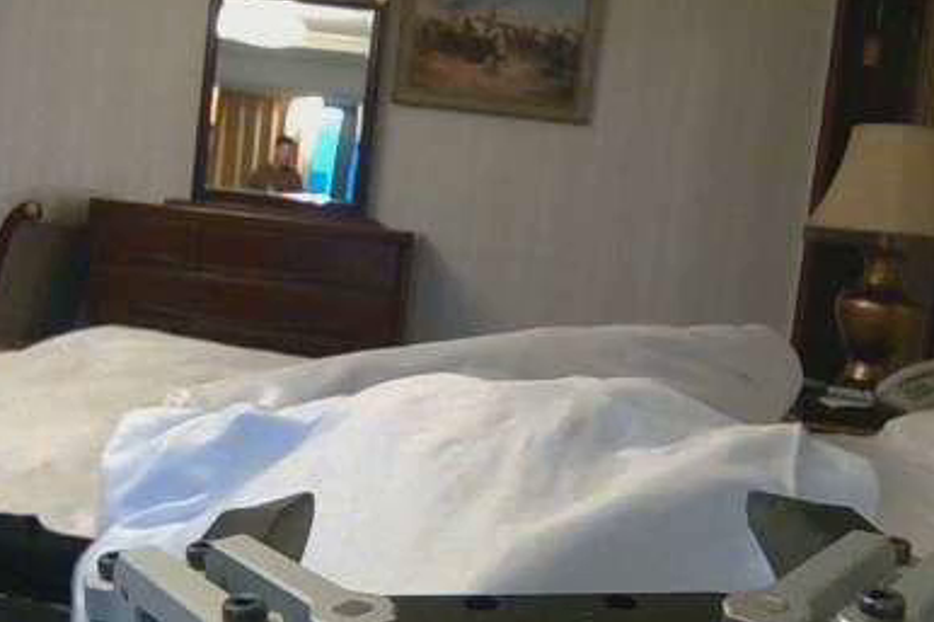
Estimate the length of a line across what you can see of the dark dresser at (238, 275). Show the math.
True size ≈ 112.0 cm
Edge pixels: (91, 259), (408, 294)
Size in the image = √((408 − 91)² + (294 − 259)²) = 319 px
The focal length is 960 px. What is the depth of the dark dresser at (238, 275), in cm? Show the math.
Distance from the camera = focal length × true size / size in the image = 960 × 112.0 / 319 = 337.1 cm
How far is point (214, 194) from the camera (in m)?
3.791
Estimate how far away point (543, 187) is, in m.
3.833
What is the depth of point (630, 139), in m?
3.824
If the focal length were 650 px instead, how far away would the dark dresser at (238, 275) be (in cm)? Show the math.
Distance from the camera = focal length × true size / size in the image = 650 × 112.0 / 319 = 228.2 cm
